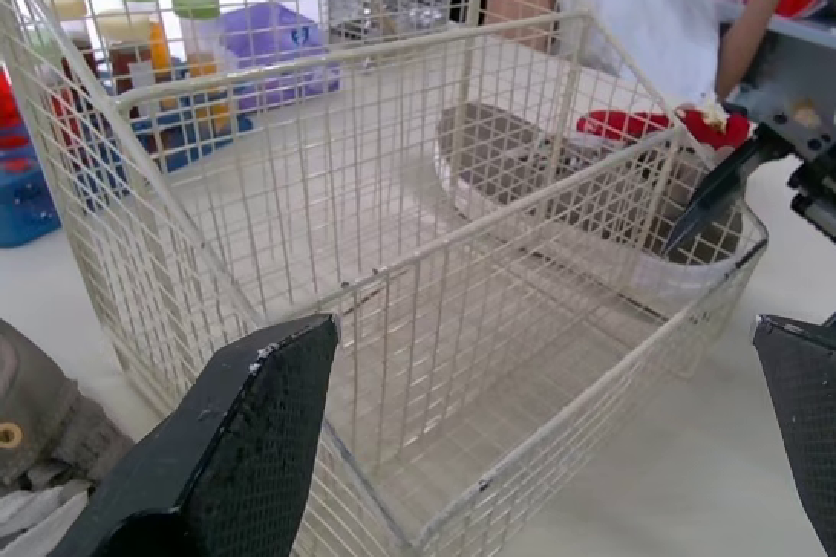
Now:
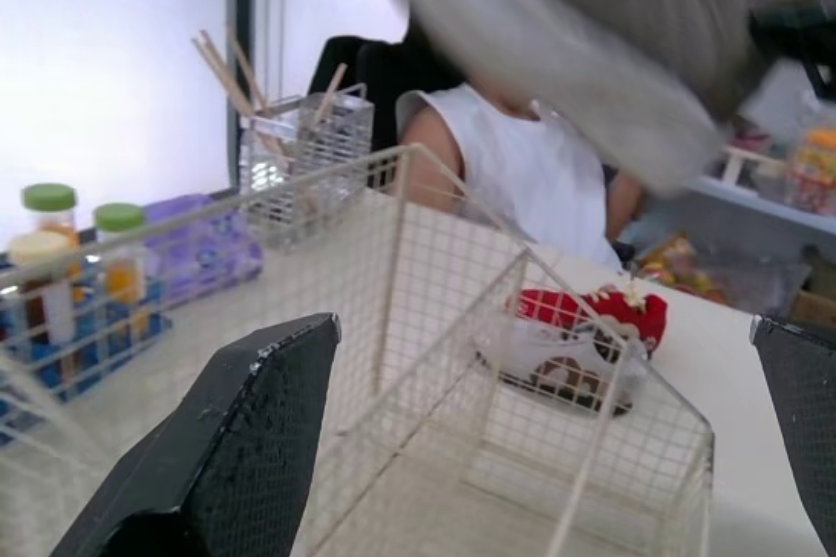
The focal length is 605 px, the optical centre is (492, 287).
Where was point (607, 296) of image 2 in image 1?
[683, 113]
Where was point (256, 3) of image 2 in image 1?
out of view
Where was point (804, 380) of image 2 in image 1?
on the gripper
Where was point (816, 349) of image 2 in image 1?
on the gripper
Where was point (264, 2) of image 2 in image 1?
out of view
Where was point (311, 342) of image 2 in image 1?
on the gripper
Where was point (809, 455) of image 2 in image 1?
on the gripper
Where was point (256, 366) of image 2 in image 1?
on the gripper
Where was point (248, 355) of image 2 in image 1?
on the gripper
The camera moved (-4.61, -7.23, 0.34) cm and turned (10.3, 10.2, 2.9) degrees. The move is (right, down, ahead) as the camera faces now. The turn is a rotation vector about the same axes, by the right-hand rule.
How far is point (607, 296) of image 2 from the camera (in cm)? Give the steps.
In image 1: (683, 113)
Lens distortion: small
Without the rotation = (683, 113) rotated by (-10.3, -10.2, -2.9) degrees = (559, 224)
Parallax in y = 224 - 296 = -72 px
Pixels from centre = 224 - 287 = -63 px
Depth = (focal length * move down - pixels from centre * move ahead) / parallax = (605 * (-7.23) - (-63) * 0.34) / (-72) = (-4374.15 - (-21.42)) / (-72) = -4352.73 / (-72) = 60.5 cm
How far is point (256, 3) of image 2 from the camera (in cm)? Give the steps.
In image 1: out of view, so can't triangulate
Depth by eye ~ 95.5 cm
